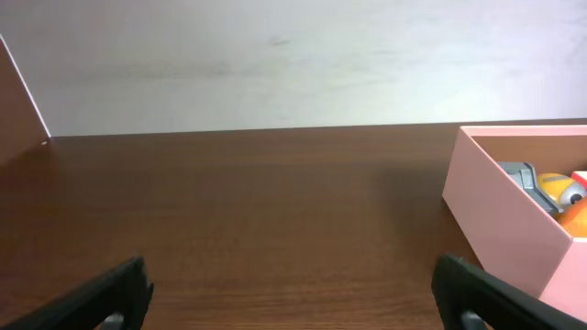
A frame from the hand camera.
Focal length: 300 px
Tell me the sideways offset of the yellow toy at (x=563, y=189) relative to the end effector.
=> right: 287 mm
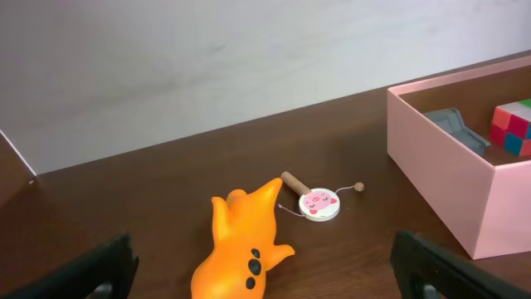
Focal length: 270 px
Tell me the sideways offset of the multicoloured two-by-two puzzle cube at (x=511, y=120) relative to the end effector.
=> right: 305 mm
